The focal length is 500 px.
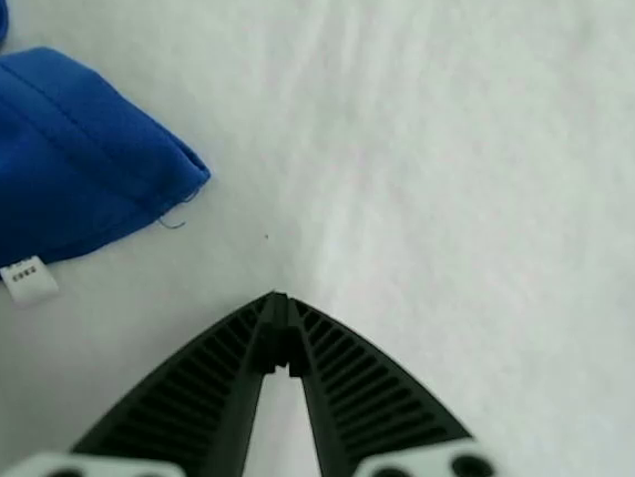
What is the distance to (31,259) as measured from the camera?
5.33 inches

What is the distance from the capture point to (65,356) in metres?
0.14

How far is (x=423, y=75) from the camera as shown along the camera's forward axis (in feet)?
0.41

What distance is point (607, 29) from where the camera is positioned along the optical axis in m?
0.12

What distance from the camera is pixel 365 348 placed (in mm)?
105

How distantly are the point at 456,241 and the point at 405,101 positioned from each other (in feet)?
0.12

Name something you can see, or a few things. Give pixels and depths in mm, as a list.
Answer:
- small white label [27, 281]: 140 mm
- blue shirt [58, 160]: 108 mm

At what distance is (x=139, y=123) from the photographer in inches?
4.33

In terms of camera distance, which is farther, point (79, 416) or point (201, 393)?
point (79, 416)

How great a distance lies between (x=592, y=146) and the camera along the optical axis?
0.405 feet

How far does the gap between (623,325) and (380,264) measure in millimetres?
62

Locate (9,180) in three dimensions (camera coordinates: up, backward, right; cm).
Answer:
(1.2, -10.6, -6.6)

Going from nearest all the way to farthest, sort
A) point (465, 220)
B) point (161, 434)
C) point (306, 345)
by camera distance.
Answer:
point (161, 434) → point (306, 345) → point (465, 220)

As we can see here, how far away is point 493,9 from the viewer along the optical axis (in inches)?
4.82

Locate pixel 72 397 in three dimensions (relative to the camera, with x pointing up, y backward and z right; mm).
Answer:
(-46, -144, -71)

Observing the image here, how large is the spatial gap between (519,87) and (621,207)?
3.9 cm

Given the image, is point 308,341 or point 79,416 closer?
point 308,341

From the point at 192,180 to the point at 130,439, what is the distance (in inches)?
2.59
